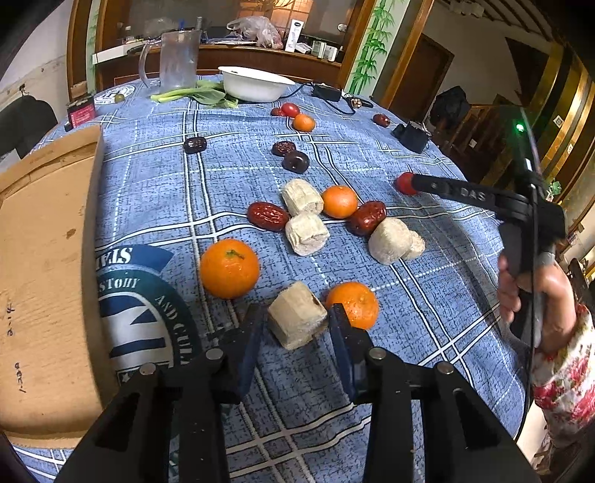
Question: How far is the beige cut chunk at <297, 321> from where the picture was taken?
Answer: approx. 109 millimetres

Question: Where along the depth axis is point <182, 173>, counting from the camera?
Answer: approx. 196 millimetres

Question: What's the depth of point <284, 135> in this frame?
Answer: approx. 287 millimetres

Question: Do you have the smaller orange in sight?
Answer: yep

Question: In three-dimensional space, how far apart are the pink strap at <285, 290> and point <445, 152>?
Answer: not visible

